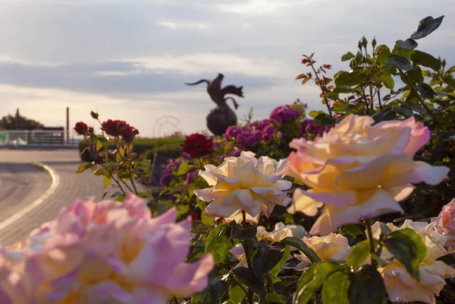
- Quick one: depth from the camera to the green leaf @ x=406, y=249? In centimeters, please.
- From the lens, the green leaf @ x=406, y=249 is about 74.7 centimetres away.
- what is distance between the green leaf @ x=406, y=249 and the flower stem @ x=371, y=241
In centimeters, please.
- distance from the green leaf @ x=406, y=249 to the flower stem @ x=371, y=241 is roughly 3.1 centimetres
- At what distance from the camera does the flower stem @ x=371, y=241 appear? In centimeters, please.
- The flower stem @ x=371, y=241 is at a depth of 75.7 centimetres.
